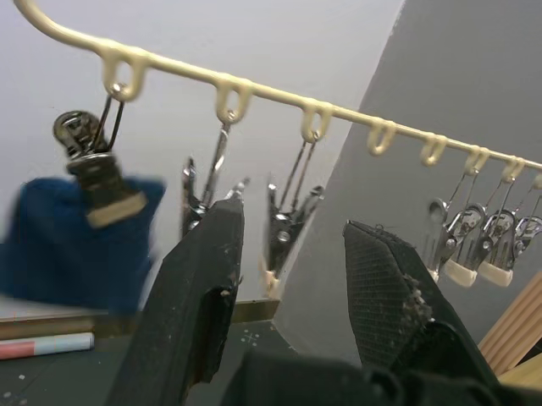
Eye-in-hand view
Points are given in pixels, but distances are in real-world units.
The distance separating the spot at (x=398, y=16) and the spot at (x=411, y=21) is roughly 1.5 inches.
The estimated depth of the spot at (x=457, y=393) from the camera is 1.9 inches.
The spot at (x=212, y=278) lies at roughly 2.6 inches from the camera.
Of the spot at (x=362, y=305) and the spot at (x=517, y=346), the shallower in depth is the spot at (x=362, y=305).
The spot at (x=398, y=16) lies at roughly 31.0 inches from the camera.
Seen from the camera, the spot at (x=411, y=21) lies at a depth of 30.2 inches.
